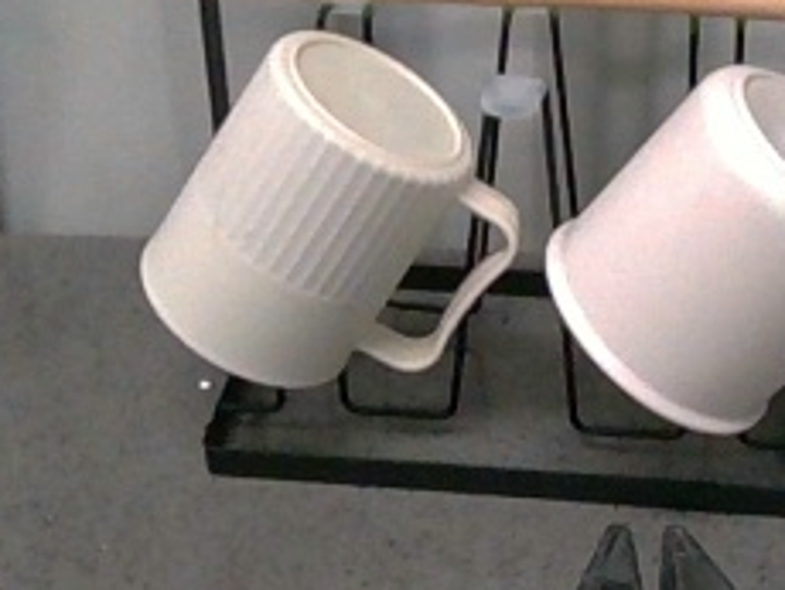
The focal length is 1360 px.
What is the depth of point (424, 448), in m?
0.52
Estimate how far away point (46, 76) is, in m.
0.63
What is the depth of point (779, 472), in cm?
50.7
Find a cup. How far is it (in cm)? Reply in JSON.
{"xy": [336, 168], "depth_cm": 41.5}
